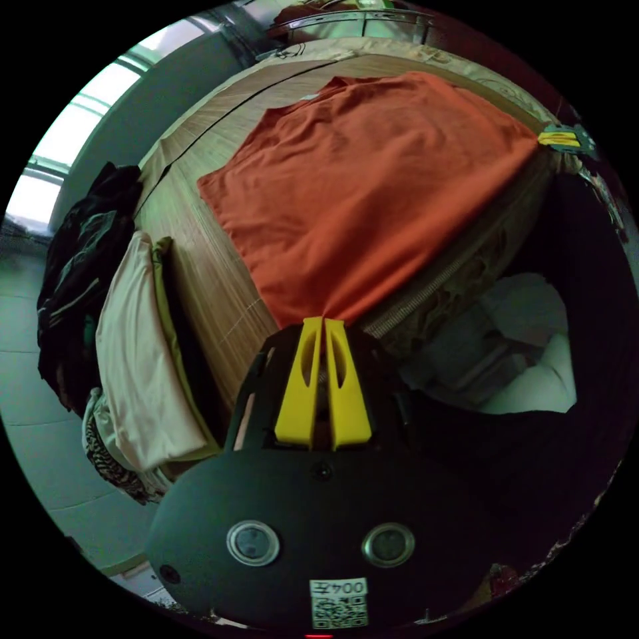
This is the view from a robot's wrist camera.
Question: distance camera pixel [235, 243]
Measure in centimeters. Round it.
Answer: about 26 cm

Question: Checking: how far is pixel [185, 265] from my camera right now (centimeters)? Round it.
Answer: about 33 cm

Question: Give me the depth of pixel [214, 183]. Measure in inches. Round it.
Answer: about 11 in

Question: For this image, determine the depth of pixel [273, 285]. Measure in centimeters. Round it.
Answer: about 23 cm

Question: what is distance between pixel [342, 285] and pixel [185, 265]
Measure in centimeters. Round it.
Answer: about 34 cm

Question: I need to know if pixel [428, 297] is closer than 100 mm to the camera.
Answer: no

